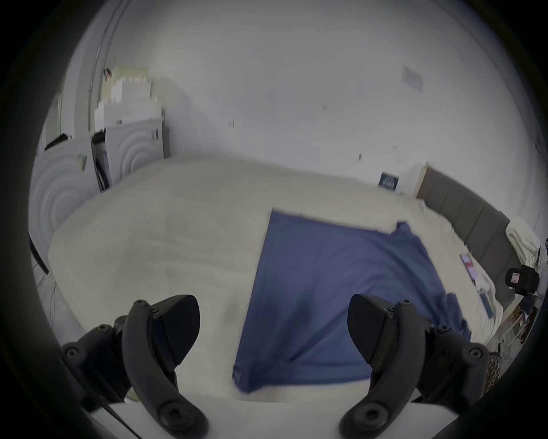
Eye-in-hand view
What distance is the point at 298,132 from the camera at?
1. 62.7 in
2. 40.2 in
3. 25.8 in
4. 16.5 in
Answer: 2
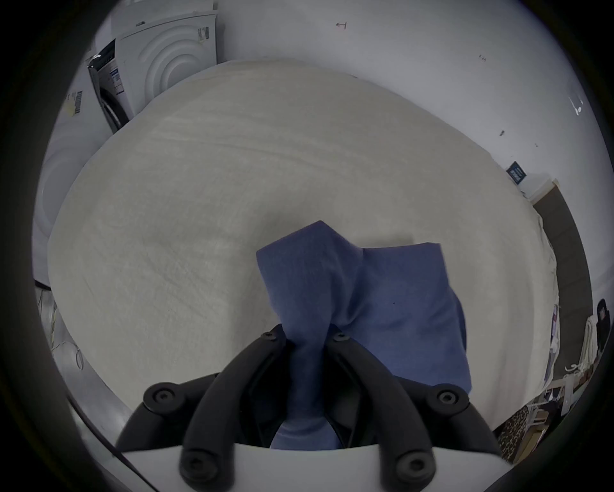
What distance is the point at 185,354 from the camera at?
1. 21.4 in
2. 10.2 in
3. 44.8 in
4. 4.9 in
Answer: 4
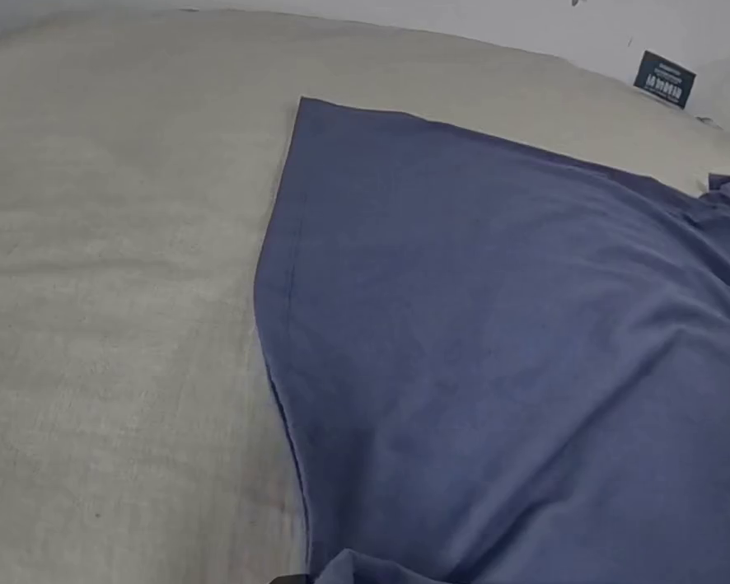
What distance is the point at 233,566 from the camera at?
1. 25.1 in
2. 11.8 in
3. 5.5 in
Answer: 3
